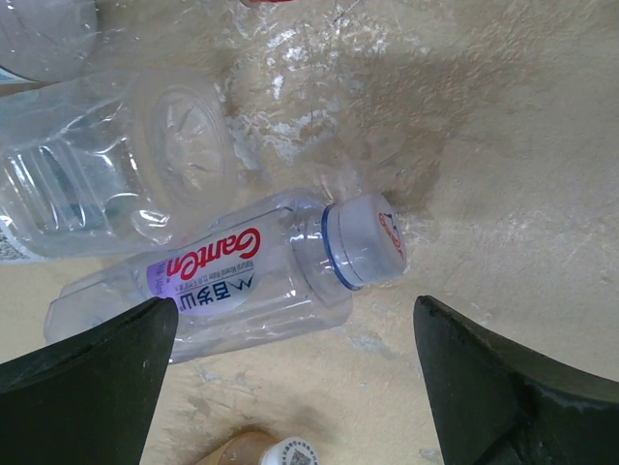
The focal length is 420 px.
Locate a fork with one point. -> Fork not visible.
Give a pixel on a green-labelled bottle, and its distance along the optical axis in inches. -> Green-labelled bottle not visible.
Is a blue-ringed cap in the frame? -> Yes.
